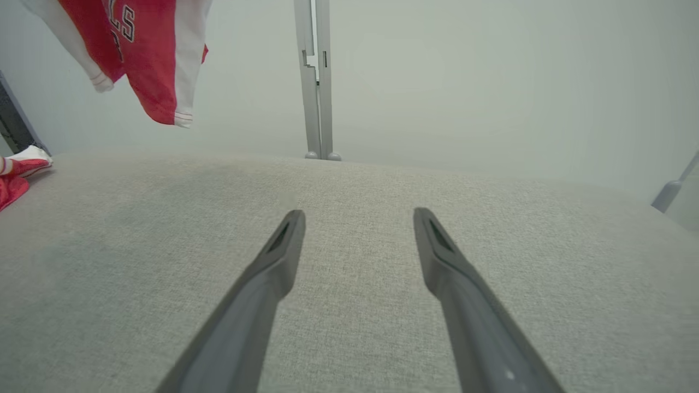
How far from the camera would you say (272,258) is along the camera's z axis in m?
0.084

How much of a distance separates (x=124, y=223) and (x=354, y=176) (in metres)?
0.281

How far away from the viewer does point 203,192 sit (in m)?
0.344

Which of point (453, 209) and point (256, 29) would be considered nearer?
point (453, 209)

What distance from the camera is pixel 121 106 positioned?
0.789 meters

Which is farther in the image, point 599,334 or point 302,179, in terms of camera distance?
point 302,179

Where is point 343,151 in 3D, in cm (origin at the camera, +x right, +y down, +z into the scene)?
(-1.4, -12.9, 77.4)

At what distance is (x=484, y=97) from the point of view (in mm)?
646

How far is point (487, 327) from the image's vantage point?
61 mm

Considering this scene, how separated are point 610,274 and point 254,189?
39.2cm

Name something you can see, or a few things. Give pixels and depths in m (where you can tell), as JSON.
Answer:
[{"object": "grey post", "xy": [317, 82], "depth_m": 0.687}, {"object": "garment", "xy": [147, 60]}]

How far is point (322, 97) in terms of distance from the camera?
0.703 m

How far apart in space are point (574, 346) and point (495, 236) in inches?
4.56

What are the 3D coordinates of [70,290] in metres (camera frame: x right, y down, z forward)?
(-0.236, 0.080, 0.218)

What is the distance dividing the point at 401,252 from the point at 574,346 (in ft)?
0.471

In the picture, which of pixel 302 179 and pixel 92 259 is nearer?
pixel 92 259

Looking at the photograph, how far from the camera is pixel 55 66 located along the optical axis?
74.6 centimetres

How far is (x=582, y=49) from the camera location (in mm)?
563
